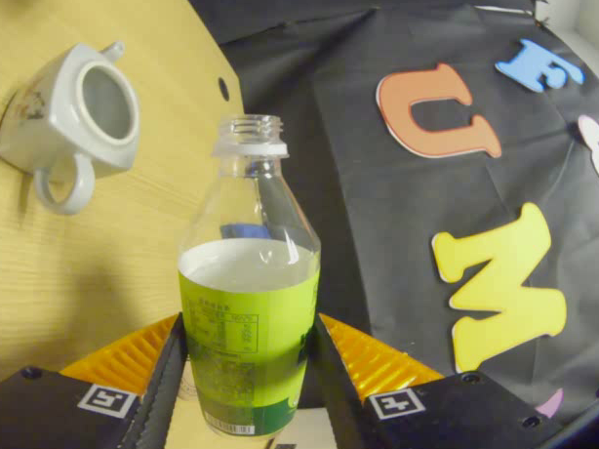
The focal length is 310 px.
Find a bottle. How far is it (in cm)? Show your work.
Pixel: (249, 249)
Opposite edges: (179, 276), (318, 276)
Apparent span = 318 − 179 = 139 px
True span ≈ 5.2 cm
Depth = focal length × true span ÷ apparent span = 310 × 5.2 ÷ 139 = 11.6 cm
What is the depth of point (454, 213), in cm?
55.2
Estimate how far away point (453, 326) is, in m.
0.450
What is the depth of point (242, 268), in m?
0.103
